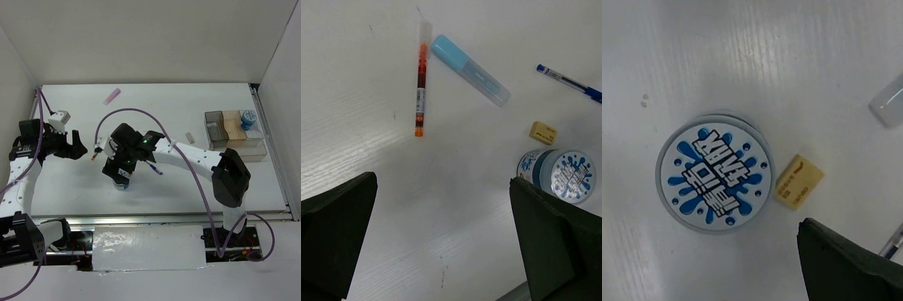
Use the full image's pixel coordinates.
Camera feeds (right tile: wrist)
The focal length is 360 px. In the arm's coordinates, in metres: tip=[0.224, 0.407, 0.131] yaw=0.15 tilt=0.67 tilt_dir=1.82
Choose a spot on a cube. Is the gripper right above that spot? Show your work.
Cube: pixel (799, 183)
Going straight down, the gripper lands at: (703, 197)
Offset right in the image ≈ 0.059 m
Offset up in the image ≈ -0.003 m
Image right, in the arm's axes = (cos(yaw), sin(yaw)) = (cos(0.15), sin(0.15)) = (0.989, 0.149)
Image up, in the arm's axes = (-sin(yaw), cos(yaw)) = (-0.149, 0.989)
Move = offset right × image right + offset up × image up = 0.059 × (0.989, 0.149) + (-0.003) × (-0.149, 0.989) = (0.059, 0.006) m
Target = tip + move = (0.224, 0.407) + (0.059, 0.006) = (0.283, 0.413) m
Length of the move = √(0.059² + 0.006²) = 0.059 m
Lined up (within 0.02 m)? 0.059 ≥ 0.02, so no
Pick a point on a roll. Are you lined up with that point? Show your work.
Roll: pixel (715, 178)
Going straight down, the gripper lands at: (703, 197)
Offset right in the image ≈ 0.006 m
Offset up in the image ≈ 0.010 m
Image right, in the arm's axes = (cos(yaw), sin(yaw)) = (cos(0.15), sin(0.15)) = (0.989, 0.149)
Image up, in the arm's axes = (-sin(yaw), cos(yaw)) = (-0.149, 0.989)
Move = offset right × image right + offset up × image up = 0.006 × (0.989, 0.149) + 0.010 × (-0.149, 0.989) = (0.004, 0.011) m
Target = tip + move = (0.224, 0.407) + (0.004, 0.011) = (0.228, 0.418) m
Length of the move = √(0.004² + 0.011²) = 0.012 m
Lined up (within 0.02 m)? 0.012 < 0.02, so yes
